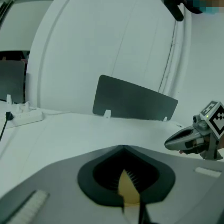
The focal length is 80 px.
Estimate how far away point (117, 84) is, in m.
0.458
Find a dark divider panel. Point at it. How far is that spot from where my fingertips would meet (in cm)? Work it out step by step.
Where the fingertips would meet: pixel (128, 142), depth ≈ 11.0 cm
Dark divider panel: pixel (133, 100), depth ≈ 53.9 cm
Ahead = object depth − fingertip depth = 53.9 − 11.0 = 42.9 cm
Right of the fingertips ≈ 6.5 cm
Down from the fingertips ≈ -8.7 cm
Distance = √(ahead² + right² + down²) = √(42.9² + 6.5² + (-8.7)²) = 44.3 cm
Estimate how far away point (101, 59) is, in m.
0.482
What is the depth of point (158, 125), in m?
0.634
